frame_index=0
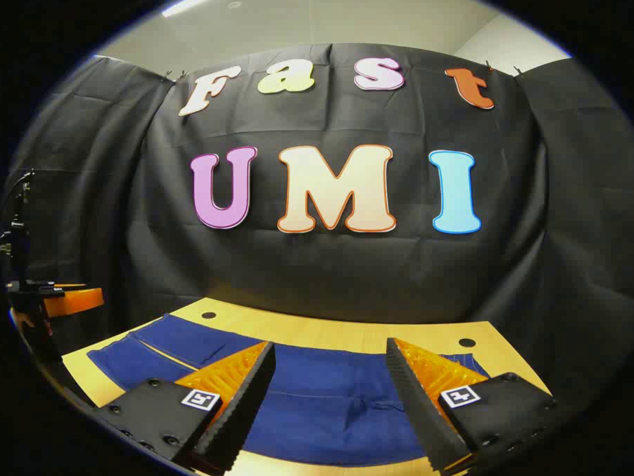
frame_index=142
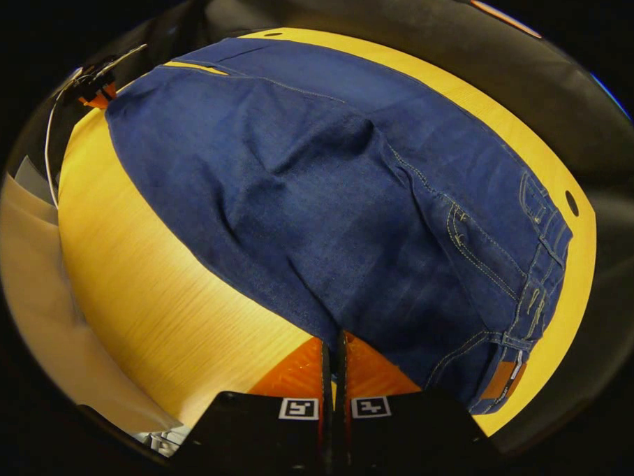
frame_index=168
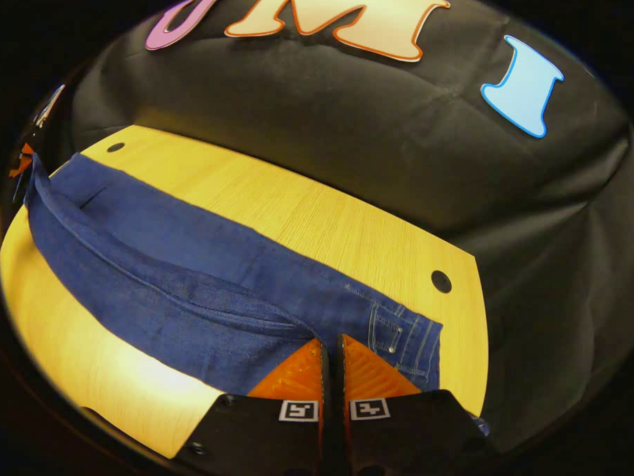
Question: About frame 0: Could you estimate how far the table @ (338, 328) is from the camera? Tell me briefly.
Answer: It's about 57.7 cm away.

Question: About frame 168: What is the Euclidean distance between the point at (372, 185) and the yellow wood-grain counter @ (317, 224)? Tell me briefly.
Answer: They're about 15.9 cm apart.

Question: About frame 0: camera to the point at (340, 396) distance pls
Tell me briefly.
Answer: I'd estimate 30.6 cm.

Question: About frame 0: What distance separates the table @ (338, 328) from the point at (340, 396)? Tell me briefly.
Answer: About 27.5 cm, straight-line.

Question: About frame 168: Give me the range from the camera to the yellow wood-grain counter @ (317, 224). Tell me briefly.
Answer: The depth is 40.3 cm.

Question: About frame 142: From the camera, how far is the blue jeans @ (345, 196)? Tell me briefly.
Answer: 15.6 cm or so.

